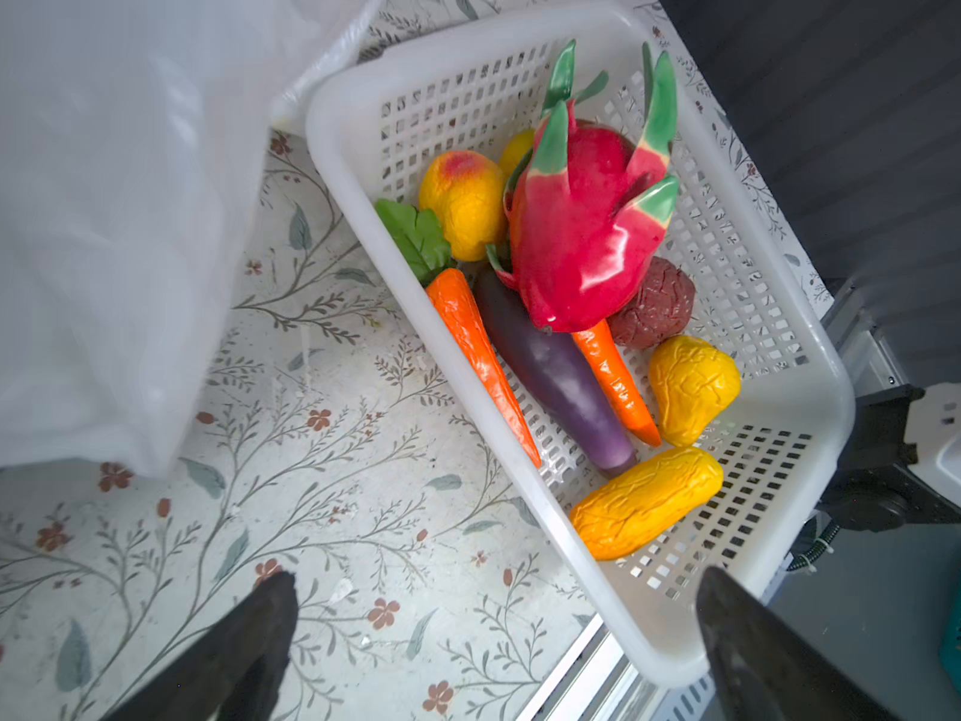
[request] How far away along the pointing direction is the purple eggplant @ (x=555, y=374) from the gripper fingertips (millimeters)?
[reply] 185 mm
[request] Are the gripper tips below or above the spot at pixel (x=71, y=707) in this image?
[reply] above
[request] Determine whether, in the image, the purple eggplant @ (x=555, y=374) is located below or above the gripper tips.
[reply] above
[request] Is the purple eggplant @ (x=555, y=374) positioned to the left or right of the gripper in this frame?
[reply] right
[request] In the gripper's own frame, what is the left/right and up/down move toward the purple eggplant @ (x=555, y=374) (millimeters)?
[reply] right: 45 mm and down: 46 mm
